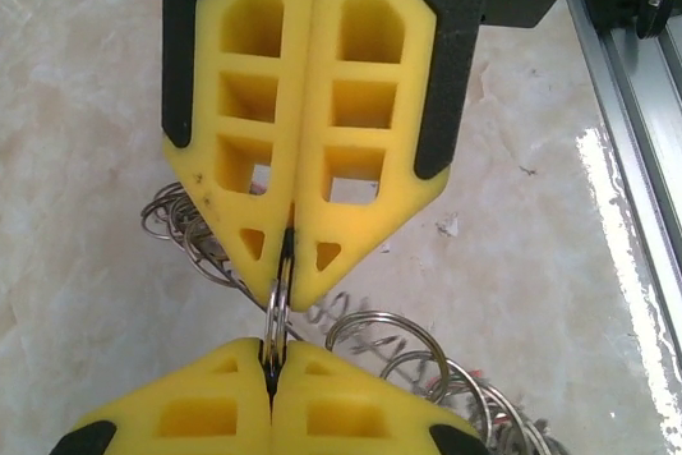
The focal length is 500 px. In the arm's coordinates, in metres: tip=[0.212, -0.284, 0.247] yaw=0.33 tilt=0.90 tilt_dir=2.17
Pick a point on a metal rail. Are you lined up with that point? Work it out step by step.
Metal rail: at (632, 36)
Going straight down, the gripper lands at: (395, 392)
Gap right in the image ≈ 0.172 m
Gap up in the image ≈ 0.214 m
Image right, in the arm's axes = (cos(yaw), sin(yaw)) = (cos(0.33), sin(0.33)) = (0.946, 0.324)
Image up, in the arm's axes = (-sin(yaw), cos(yaw)) = (-0.324, 0.946)
Move = gap right × image right + gap up × image up = 0.172 × (0.946, 0.324) + 0.214 × (-0.324, 0.946) = (0.093, 0.258) m
Target = tip + move = (0.212, -0.284) + (0.093, 0.258) = (0.305, -0.026) m
Length of the move = √(0.093² + 0.258²) = 0.274 m
Lined up (within 0.02 m)? 0.274 ≥ 0.02, so no
